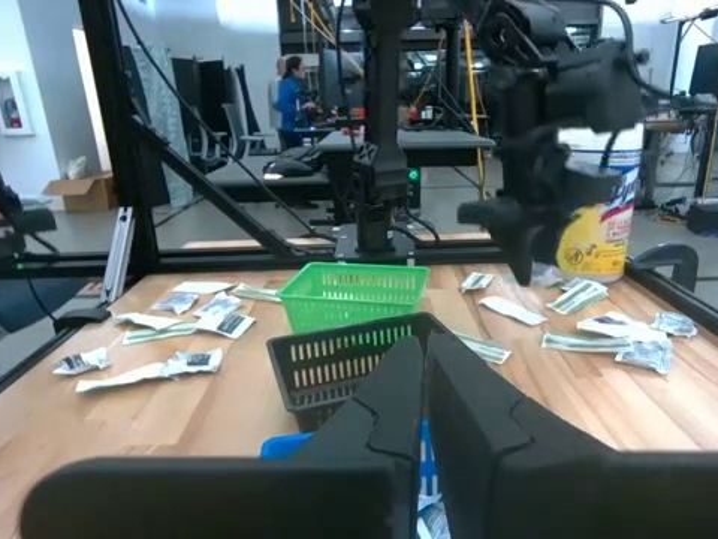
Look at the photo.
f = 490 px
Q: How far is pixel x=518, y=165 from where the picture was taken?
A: 473mm.
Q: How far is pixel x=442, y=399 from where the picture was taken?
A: 83mm.
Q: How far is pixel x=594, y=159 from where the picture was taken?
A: 598mm.
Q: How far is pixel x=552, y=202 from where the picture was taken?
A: 474mm.
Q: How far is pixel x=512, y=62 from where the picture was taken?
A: 452mm.
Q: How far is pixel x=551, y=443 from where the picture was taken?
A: 59mm.
